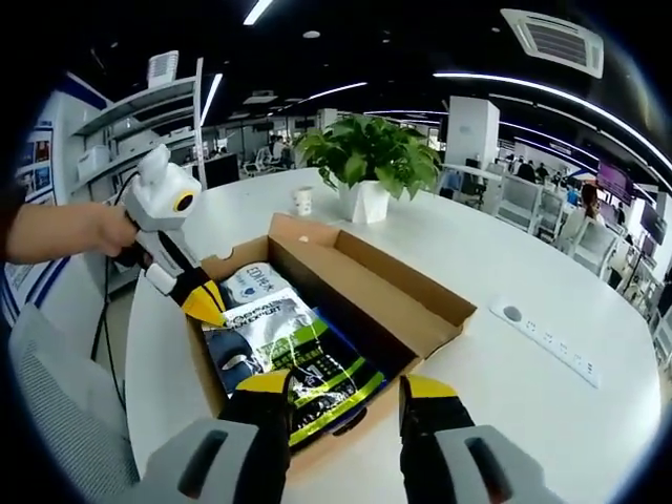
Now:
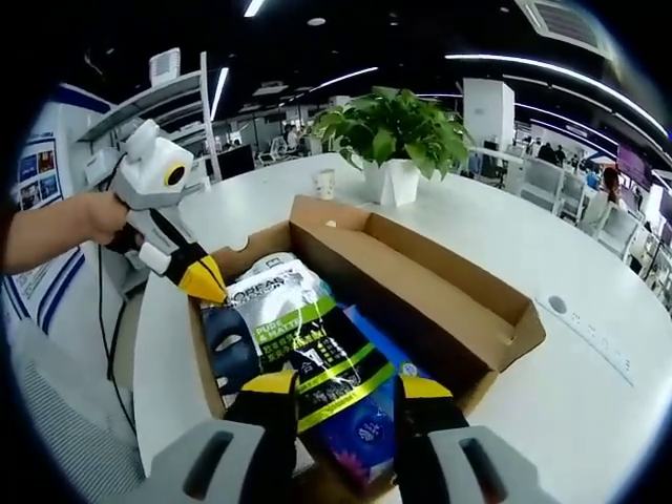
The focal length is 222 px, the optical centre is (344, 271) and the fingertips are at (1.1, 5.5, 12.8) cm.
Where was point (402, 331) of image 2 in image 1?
[352, 328]
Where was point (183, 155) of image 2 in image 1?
[192, 184]
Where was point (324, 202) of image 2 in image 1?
[300, 219]
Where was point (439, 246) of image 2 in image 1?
[398, 261]
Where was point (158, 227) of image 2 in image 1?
[165, 248]
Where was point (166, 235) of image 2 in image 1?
[172, 258]
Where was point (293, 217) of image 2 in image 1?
[271, 233]
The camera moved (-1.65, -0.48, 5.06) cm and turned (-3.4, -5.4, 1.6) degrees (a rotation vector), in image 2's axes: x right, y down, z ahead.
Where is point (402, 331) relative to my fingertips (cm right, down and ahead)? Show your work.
Match in image 1: (352, 328)
Lens distortion: too large to triangulate
Depth by eye ≈ 16.9 cm
Right of the camera ≈ 4.6 cm
Down from the camera ≈ 4.7 cm
Offset = (right, down, depth) − fingertips = (4.6, 4.7, 16.9) − (1.1, 5.5, 12.8) = (3.5, -0.8, 4.1) cm
Between the fingers? no
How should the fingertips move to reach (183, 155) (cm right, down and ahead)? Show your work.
Match in image 1: (192, 184)
Lens distortion: too large to triangulate
Depth by eye ≈ 14.8 cm
Right of the camera ≈ -15.4 cm
Down from the camera ≈ -11.1 cm
Offset = (right, down, depth) − fingertips = (-15.4, -11.1, 14.8) − (1.1, 5.5, 12.8) = (-16.5, -16.6, 2.0) cm
Between the fingers? no
